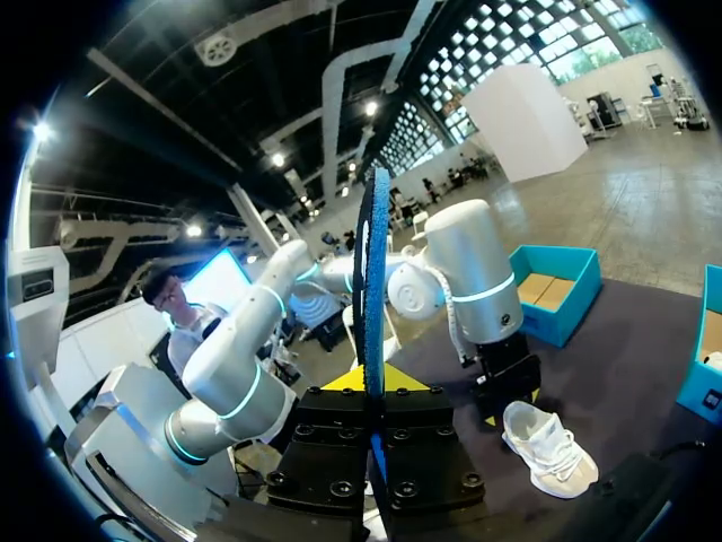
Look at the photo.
Prompt: The spot at pixel (311, 329) — depth?
Response: 3.39 meters

Prompt: Work out how far the spot at pixel (311, 329) is from the spot at pixel (235, 111).
Response: 4.73 meters

Prompt: please estimate depth for the spot at pixel (235, 111)
Response: 3.42 meters

Prompt: how much farther is the spot at pixel (422, 155) compared to the spot at pixel (238, 285)
Response: 5.33 meters

Prompt: distance from camera to the spot at pixel (210, 121)?
Response: 3.17 meters

Prompt: How far away does the spot at pixel (285, 184) sit from the point where this was shot?
Response: 6.89 meters

Prompt: What's the length of the vector from the spot at pixel (390, 113) to the spot at pixel (422, 155)?
Response: 1.89 meters

